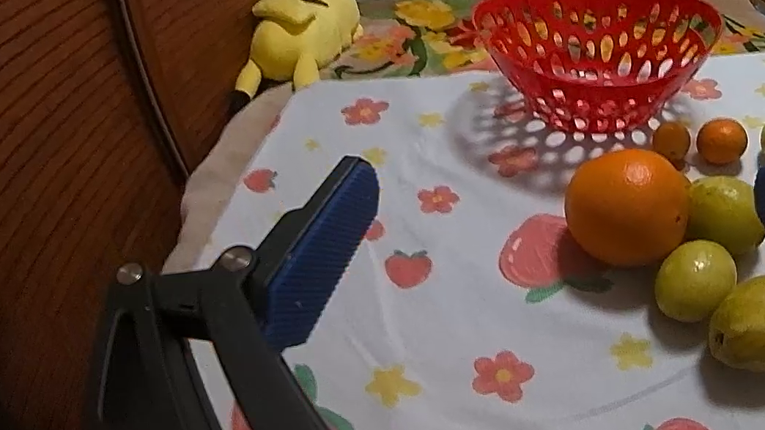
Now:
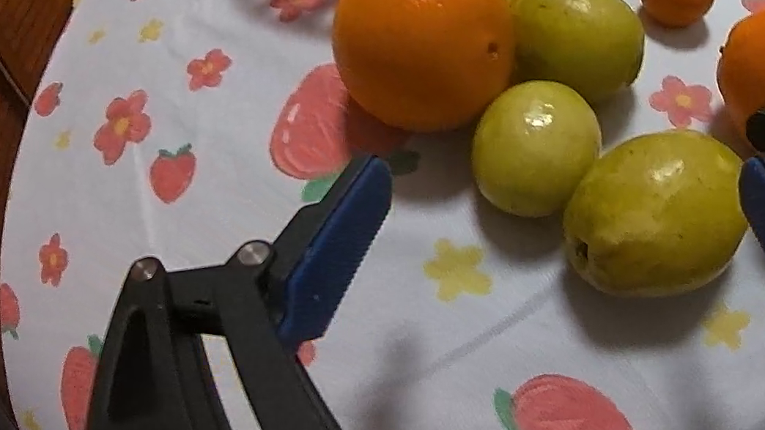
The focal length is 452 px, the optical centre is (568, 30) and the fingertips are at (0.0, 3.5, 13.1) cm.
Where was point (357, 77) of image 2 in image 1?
[585, 229]
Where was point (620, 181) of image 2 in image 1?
[748, 298]
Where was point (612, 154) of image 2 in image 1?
[744, 285]
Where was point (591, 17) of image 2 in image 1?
[739, 202]
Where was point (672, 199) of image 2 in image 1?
out of view
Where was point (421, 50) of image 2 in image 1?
[636, 217]
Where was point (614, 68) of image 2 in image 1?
[749, 235]
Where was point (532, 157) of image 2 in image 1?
[696, 284]
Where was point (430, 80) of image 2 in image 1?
[638, 235]
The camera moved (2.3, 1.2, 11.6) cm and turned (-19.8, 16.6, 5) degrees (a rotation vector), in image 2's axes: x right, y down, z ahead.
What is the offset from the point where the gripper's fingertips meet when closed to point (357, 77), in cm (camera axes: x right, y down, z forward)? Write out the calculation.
Match in image 1: (585, 229)
Lens distortion: too large to triangulate
Depth by eye ~ 16.1 cm
Right of the camera ~ -8.2 cm
Down from the camera ~ 1.8 cm
From the fingertips = (right, down, depth) - fingertips = (-8.2, 1.8, 16.1) - (0.0, 3.5, 13.1) = (-8.2, -1.7, 3.0) cm
If I closed now, would that point be between the fingertips? no
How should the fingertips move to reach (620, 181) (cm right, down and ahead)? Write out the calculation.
Match in image 1: (748, 298)
Lens distortion: too large to triangulate
Depth by eye ~ 13.2 cm
Right of the camera ~ 1.6 cm
Down from the camera ~ 4.6 cm
From the fingertips = (right, down, depth) - fingertips = (1.6, 4.6, 13.2) - (0.0, 3.5, 13.1) = (1.6, 1.1, 0.1) cm
If I closed now, would that point be between the fingertips? maybe
